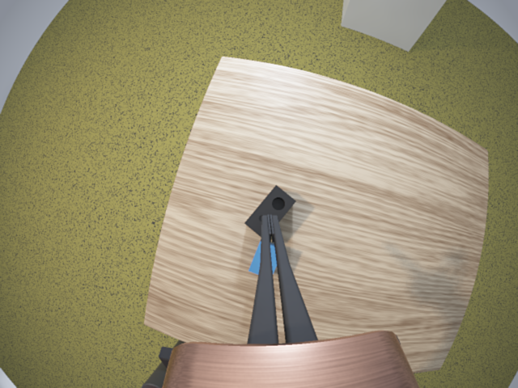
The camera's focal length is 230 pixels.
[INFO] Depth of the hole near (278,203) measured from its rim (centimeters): 2.9 centimeters
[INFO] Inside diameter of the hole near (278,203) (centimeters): 2.4 centimeters
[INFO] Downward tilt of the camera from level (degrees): 83°
